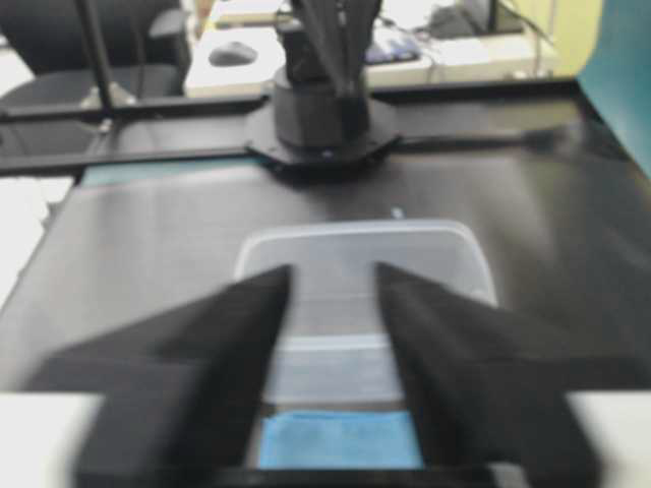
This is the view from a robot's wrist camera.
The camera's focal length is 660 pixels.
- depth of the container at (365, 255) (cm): 57.5
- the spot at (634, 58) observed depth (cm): 78.2
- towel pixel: (340, 440)
